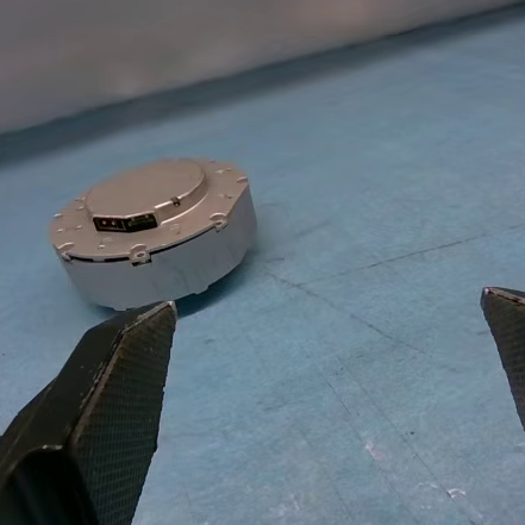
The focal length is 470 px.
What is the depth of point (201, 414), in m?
0.181
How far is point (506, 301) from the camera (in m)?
0.094
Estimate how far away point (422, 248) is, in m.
0.237
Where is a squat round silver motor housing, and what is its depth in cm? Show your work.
Position in the image: (167, 226)
Opposite edges: (60, 259), (253, 206)
Size in pixels = √((253 − 60)² + (259 − 206)²) = 200 px
Actual size ≈ 9.7 cm
Depth = focal length × actual size ÷ size in pixels = 470 × 9.7 ÷ 200 = 22.8 cm
